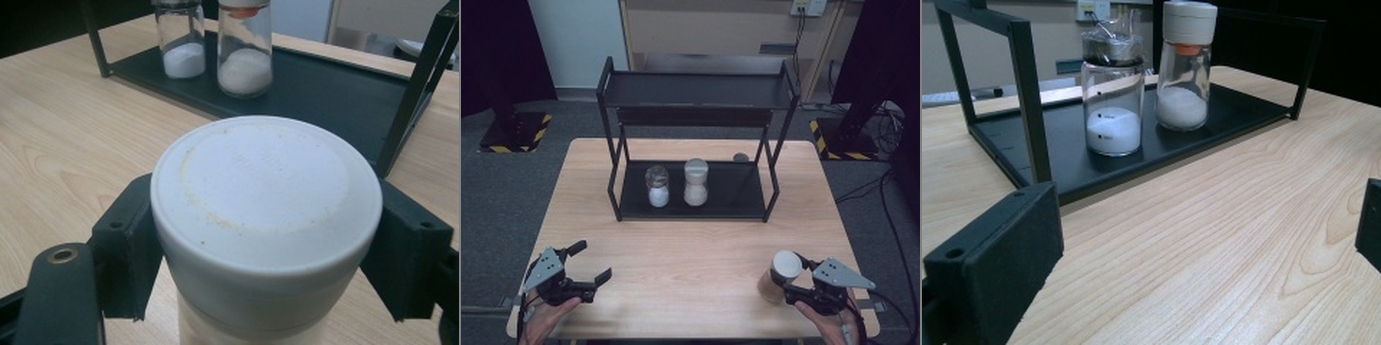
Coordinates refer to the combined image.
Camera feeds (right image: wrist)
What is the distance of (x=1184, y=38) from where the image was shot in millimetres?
378

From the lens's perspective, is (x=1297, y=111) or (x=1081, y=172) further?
(x=1297, y=111)

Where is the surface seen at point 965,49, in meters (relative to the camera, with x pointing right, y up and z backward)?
(-0.835, 0.554, -1.470)

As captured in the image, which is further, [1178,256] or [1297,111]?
[1297,111]

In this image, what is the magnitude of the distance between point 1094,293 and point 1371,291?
0.687 feet

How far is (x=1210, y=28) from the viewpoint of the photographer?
0.383m

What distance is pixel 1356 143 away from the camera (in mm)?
454

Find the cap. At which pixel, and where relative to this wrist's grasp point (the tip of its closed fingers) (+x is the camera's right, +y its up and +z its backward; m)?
[1189,24], offset (0.027, 0.185, -0.257)

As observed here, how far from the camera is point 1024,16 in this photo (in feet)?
5.092

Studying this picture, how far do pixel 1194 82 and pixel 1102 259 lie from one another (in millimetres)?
262

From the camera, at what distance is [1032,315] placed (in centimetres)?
20.9

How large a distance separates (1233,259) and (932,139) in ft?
1.334

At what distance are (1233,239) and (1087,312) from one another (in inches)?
5.35

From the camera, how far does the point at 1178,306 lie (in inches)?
8.44

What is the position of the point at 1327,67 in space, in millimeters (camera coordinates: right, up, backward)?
(558, 335, -944)

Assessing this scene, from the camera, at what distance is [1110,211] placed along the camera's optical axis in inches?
11.97

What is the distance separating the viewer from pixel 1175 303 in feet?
0.711
